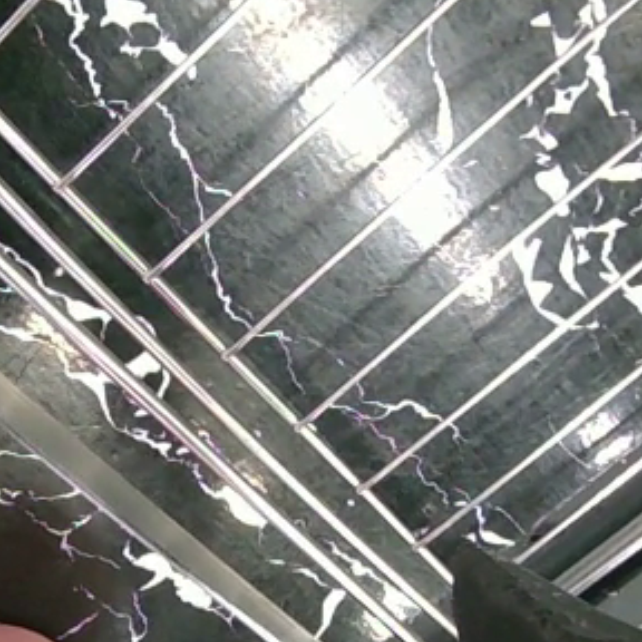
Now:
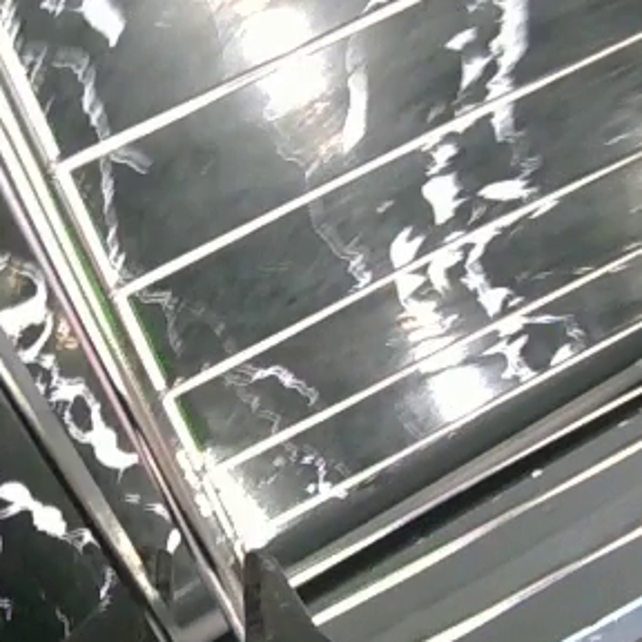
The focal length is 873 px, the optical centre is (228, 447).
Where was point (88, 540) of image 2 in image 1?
[234, 614]
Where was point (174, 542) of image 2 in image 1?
[332, 608]
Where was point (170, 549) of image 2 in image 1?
[326, 620]
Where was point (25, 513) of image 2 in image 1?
[167, 583]
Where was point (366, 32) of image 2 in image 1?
[443, 26]
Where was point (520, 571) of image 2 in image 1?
out of view
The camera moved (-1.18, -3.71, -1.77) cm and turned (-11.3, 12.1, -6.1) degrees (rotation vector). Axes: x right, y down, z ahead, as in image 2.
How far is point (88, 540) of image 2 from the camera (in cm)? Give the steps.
Match in image 1: (234, 614)
Lens distortion: small
Corrected for the turn = (234, 614) rotated by (11.3, -12.1, 6.1) degrees = (40, 431)
Shift in y = 431 - 540 = -109 px
Pixels from centre = 431 - 447 = -16 px
Depth = (focal length * move down - pixels from centre * move ahead) / shift = (873 * (-3.71) - (-16) * (-1.77)) / (-109) = (-3238.83 - 28.32) / (-109) = -3267.15 / (-109) = 30.0 cm
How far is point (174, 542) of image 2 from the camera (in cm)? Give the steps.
Match in image 1: (332, 608)
Lens distortion: small
Corrected for the turn = (332, 608) rotated by (11.3, -12.1, 6.1) degrees = (138, 434)
Shift in y = 434 - 542 = -108 px
Pixels from centre = 434 - 447 = -13 px
Depth = (focal length * move down - pixels from centre * move ahead) / shift = (873 * (-3.71) - (-13) * (-1.77)) / (-108) = (-3238.83 - 23.01) / (-108) = -3261.84 / (-108) = 30.2 cm
